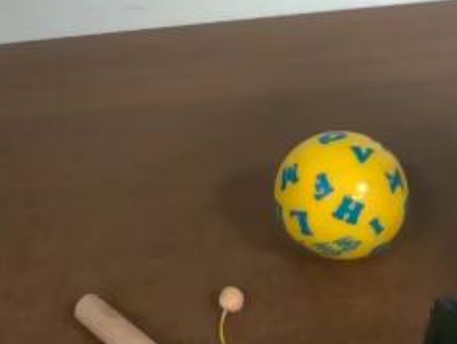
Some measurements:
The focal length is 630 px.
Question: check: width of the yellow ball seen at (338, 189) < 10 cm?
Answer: Yes.

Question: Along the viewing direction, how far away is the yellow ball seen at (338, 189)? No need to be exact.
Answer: Its depth is about 0.31 m.

